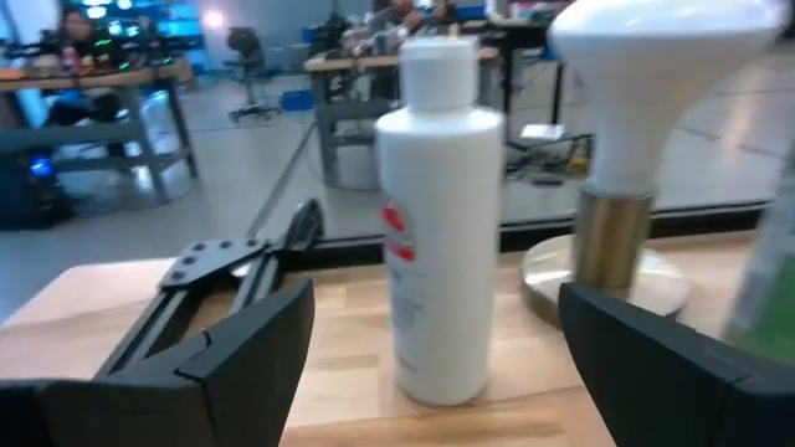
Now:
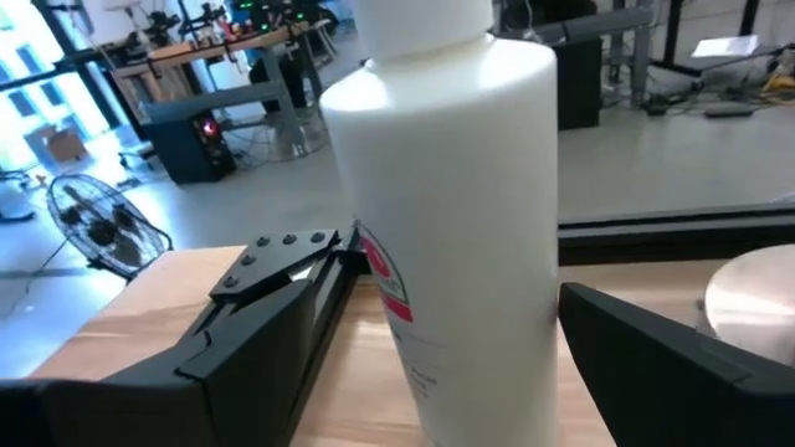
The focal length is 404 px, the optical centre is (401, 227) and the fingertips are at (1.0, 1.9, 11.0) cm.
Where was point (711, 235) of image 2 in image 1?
[526, 234]
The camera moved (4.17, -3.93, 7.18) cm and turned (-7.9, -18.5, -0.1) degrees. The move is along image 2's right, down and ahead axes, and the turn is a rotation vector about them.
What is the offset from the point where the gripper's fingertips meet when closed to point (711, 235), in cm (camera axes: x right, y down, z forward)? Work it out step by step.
In image 1: (526, 234)
Lens distortion: small
Without the rotation = (526, 234) rotated by (7.9, 18.5, 0.1) degrees = (693, 174)
Disparity in y = 174 - 235 = -61 px
Pixels from centre = 174 - 227 = -53 px
Depth = (focal length * move down - pixels from centre * move ahead) / disparity = (404 * (-3.93) - (-53) * 7.18) / (-61) = (-1587.72 - (-380.54)) / (-61) = -1207.18 / (-61) = 19.8 cm
Right of the camera ~ 15.4 cm
Down from the camera ~ 0.4 cm
From the fingertips = (right, down, depth) - fingertips = (15.4, 0.4, 19.8) - (1.0, 1.9, 11.0) = (14.4, -1.5, 8.8) cm
Between the fingers? no
